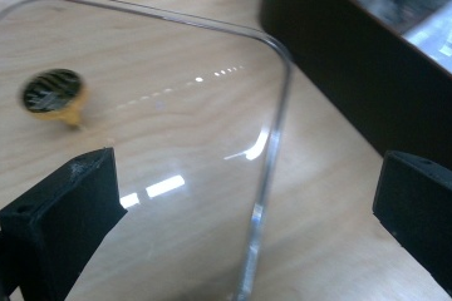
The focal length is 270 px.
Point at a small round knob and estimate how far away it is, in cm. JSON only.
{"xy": [55, 94], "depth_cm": 14.5}
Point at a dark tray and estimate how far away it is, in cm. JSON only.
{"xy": [358, 69], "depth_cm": 15.9}
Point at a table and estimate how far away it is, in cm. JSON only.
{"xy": [333, 213], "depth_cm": 15.0}
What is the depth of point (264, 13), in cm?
21.9
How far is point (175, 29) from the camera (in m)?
0.227
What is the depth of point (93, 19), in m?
0.231
